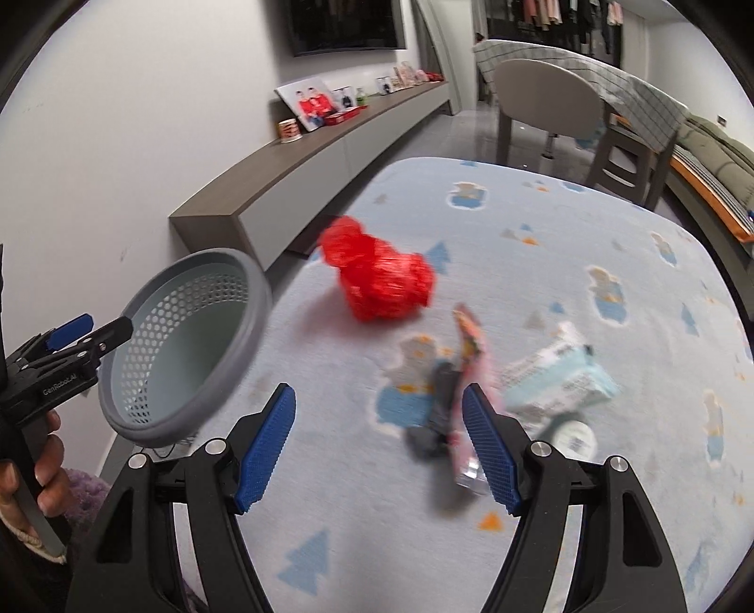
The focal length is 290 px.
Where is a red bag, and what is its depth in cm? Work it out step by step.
Position in the image: (381, 277)
Edges: (353, 218), (406, 318)
Apparent size = √((406 − 353)² + (318 − 218)²) = 113 px
Actual size ≈ 9.4 cm
Depth = focal length × actual size / apparent size = 290 × 9.4 / 113 = 24.1 cm
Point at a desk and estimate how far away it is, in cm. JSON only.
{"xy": [589, 226], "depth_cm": 32.0}
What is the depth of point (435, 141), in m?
1.791
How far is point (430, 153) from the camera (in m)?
1.613
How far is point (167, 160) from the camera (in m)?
0.571
